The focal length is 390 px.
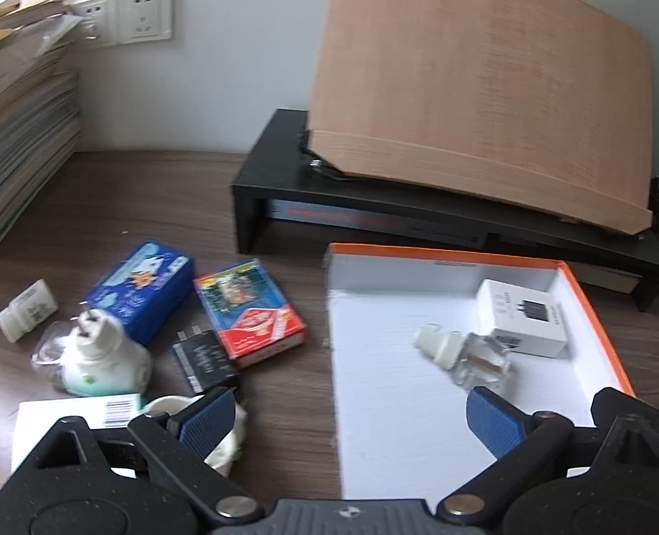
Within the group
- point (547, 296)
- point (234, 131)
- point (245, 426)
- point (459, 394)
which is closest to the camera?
point (245, 426)

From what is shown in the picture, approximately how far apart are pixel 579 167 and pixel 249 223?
1.099ft

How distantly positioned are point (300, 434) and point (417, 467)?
8.1 cm

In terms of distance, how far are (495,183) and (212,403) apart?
0.304 meters

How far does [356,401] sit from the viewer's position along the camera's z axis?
0.849ft

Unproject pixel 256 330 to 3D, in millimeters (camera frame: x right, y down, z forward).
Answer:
(-54, 45, 277)

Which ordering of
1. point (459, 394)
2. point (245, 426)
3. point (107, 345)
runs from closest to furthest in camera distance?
point (107, 345), point (245, 426), point (459, 394)

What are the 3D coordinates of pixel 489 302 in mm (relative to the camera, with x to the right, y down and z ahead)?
(135, 28, 307)

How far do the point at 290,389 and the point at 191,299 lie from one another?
12.0cm

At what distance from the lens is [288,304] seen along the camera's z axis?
29.8 centimetres

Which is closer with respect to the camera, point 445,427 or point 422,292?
point 445,427

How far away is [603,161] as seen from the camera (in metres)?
0.328

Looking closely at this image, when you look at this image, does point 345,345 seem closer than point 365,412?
No

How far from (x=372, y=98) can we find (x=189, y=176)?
0.258 m

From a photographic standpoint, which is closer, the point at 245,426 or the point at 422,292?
the point at 245,426

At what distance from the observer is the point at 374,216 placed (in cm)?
38.9

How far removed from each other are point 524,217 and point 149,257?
334 mm

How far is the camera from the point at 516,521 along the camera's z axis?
0.047m

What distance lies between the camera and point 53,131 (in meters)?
0.421

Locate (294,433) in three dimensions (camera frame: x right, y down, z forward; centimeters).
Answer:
(-2.4, 10.9, 24.0)

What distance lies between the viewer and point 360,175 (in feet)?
1.065

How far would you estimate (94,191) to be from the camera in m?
0.430

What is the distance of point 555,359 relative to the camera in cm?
29.7
